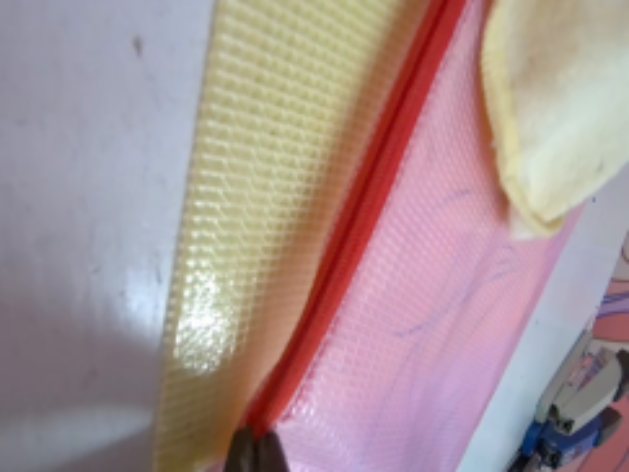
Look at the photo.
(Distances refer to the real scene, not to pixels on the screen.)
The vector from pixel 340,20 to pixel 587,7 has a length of 3 in.
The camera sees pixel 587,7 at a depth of 4 in.
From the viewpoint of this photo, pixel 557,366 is 19 in away.
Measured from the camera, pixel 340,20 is 3 in away.
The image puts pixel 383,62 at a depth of 3 in.
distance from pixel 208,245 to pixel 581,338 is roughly 23 in
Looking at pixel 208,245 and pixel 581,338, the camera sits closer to pixel 208,245.
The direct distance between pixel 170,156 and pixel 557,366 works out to 21 in.
